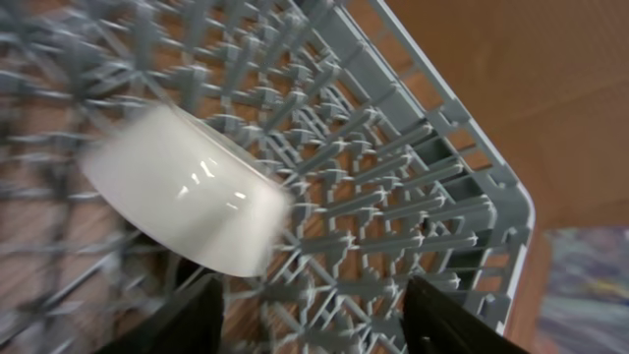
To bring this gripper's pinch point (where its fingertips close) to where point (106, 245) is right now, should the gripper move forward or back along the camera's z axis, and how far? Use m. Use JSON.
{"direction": "forward", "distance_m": 0.125}

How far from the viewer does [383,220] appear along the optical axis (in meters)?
0.351

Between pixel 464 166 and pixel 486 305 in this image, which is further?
pixel 464 166

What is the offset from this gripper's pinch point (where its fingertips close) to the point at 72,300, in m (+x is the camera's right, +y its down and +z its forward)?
(-0.153, 0.045, 0.107)

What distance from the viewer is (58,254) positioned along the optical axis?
0.206 metres

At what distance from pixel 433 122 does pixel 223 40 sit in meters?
0.246

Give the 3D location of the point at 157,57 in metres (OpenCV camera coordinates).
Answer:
(-0.137, -0.106, 0.283)

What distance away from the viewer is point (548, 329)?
2.244 feet

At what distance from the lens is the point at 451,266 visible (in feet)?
1.204

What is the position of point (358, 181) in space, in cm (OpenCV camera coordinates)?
(5.0, 0.6, 34.3)

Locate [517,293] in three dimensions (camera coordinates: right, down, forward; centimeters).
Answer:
(30.4, 17.4, 46.7)

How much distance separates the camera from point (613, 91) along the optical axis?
1.248ft

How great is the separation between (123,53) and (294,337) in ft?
0.893

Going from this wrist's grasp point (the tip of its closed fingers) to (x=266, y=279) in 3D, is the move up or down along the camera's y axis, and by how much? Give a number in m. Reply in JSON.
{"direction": "down", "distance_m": 0.052}

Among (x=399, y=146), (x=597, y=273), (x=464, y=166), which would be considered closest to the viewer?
(x=399, y=146)

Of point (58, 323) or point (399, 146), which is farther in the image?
point (399, 146)

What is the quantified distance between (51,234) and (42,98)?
9.8 centimetres

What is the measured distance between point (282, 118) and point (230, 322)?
0.168m

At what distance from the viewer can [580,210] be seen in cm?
48.9

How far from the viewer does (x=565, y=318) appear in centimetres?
63.9

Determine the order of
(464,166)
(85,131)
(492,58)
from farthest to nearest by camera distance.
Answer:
(492,58)
(464,166)
(85,131)

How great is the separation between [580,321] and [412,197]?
1.751 feet

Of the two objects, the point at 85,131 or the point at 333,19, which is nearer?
the point at 85,131

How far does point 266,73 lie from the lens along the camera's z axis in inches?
12.92

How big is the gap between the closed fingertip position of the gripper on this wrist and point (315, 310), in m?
0.206

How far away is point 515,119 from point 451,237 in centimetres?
25.8

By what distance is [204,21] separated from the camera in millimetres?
271
